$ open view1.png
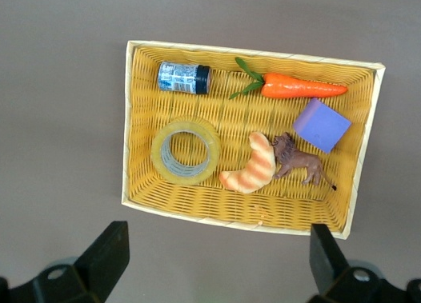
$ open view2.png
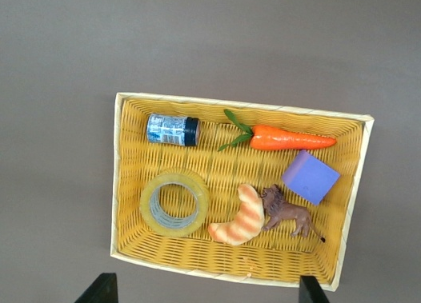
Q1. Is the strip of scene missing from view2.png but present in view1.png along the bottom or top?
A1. bottom

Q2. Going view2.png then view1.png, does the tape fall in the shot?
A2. no

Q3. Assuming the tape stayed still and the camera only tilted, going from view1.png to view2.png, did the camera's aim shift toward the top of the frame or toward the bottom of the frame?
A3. toward the top of the frame

